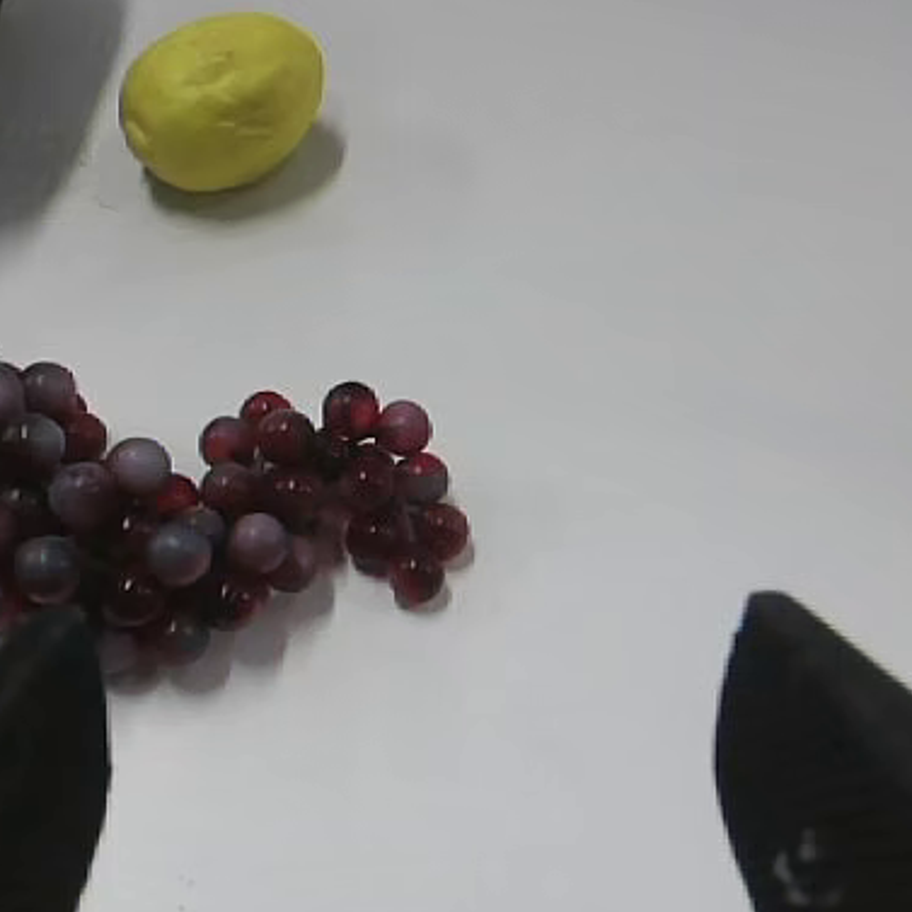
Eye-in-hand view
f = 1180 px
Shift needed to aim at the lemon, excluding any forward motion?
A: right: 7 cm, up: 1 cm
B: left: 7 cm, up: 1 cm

B

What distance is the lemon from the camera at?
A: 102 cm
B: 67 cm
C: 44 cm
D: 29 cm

C

